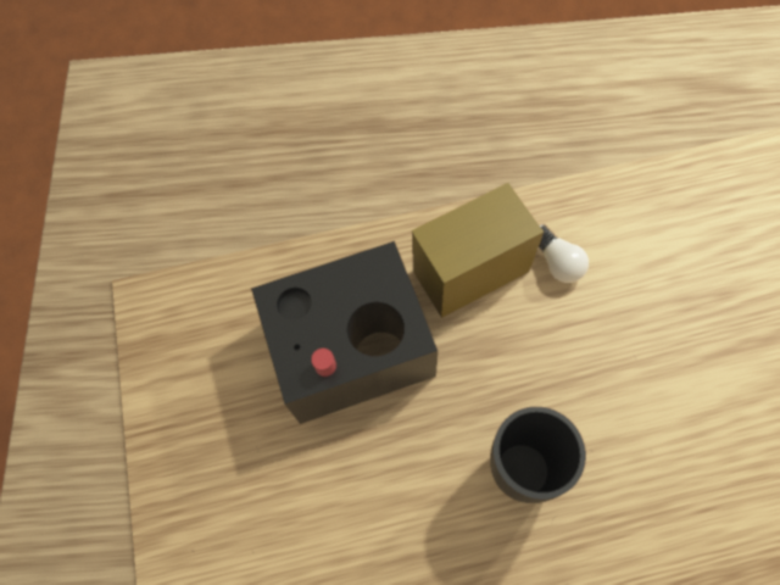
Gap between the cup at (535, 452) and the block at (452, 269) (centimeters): 10
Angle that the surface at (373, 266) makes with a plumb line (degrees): 90
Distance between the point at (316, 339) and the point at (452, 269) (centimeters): 10
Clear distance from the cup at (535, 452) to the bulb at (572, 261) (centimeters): 12
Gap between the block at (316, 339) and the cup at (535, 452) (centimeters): 6
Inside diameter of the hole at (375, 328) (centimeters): 4
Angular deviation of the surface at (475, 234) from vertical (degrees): 90
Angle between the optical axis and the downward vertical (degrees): 23
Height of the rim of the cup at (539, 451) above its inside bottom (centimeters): 7
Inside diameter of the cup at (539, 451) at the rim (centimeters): 5
